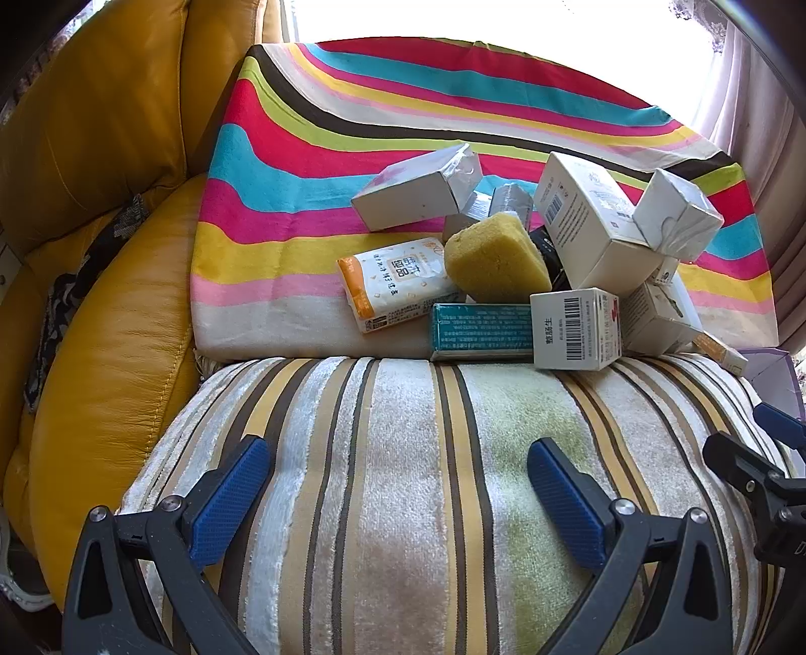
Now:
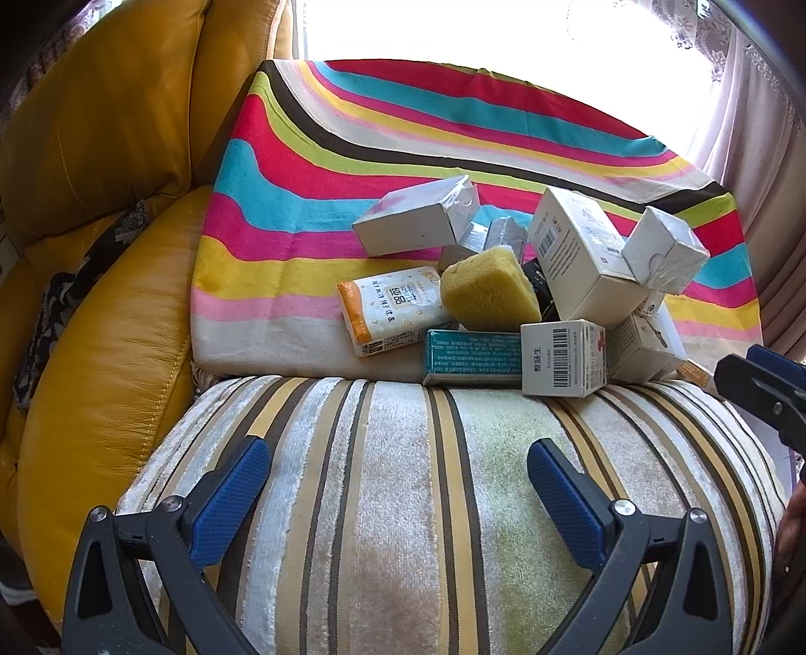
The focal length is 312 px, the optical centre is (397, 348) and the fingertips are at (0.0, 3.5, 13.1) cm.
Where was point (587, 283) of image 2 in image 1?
[597, 249]
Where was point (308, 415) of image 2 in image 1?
[308, 400]
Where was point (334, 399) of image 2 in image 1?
[336, 380]
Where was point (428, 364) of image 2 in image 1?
[435, 340]
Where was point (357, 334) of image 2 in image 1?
[359, 309]
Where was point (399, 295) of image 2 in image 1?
[402, 267]
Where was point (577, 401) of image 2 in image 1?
[592, 374]
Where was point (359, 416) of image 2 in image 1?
[362, 399]
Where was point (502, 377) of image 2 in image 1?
[513, 351]
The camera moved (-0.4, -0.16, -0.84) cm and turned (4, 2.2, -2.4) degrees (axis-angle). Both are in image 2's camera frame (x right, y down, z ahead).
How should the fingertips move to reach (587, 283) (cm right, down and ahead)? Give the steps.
In image 1: (597, 249)
Lens distortion: too large to triangulate
Depth by eye ≈ 15.7 cm
Right of the camera ≈ 11.2 cm
Down from the camera ≈ -3.9 cm
From the fingertips = (right, down, depth) - fingertips = (11.2, -3.9, 15.7) - (0.0, 3.5, 13.1) = (11.2, -7.4, 2.6) cm
Between the fingers? no
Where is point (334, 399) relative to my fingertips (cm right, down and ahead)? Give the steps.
In image 1: (336, 380)
Lens distortion: small
With the camera's turn undone = (336, 380) rotated by (-4, -2.2, 2.4) degrees = (321, 400)
Parallax in x = 321 - 334 = -13 px
Pixels from centre = 321 - 397 = -76 px
Depth = (focal length × move right - pixels from centre × move ahead) / parallax = (312 × (-0.4) - (-76) × (-0.84)) / (-13) = (-124.8 - 63.84) / (-13) = -188.64 / (-13) = 14.5 cm
Right of the camera = (x - centre x) × depth / focal length = (334 - 397) × 14.5 / 312 = -2.9 cm
Down from the camera = (y - centre y) × depth / focal length = (399 - 348) × 14.5 / 312 = 2.4 cm
From the fingertips = (right, down, depth) - fingertips = (-2.9, 2.4, 14.5) - (0.0, 3.5, 13.1) = (-2.9, -1.1, 1.4) cm
Between the fingers? no
